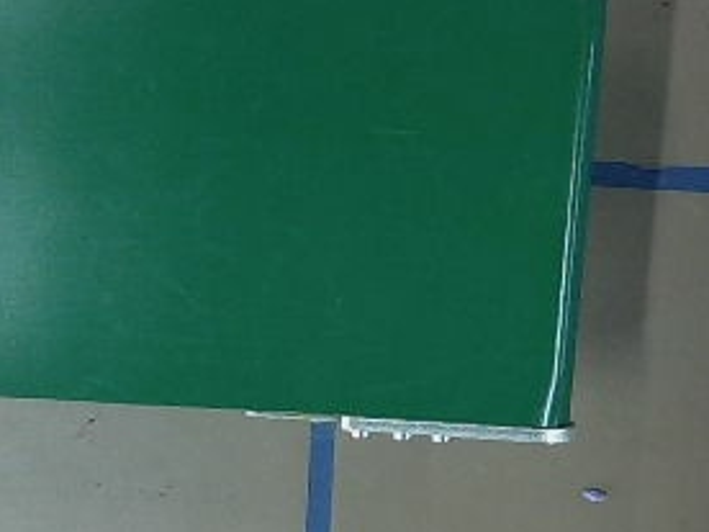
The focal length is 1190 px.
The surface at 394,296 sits 40 centimetres from the camera.
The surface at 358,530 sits 49 centimetres from the camera.
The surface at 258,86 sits 40 centimetres from the camera.
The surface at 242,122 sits 40 centimetres from the camera.
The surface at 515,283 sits 40 centimetres from the camera.
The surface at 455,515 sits 48 centimetres from the camera.
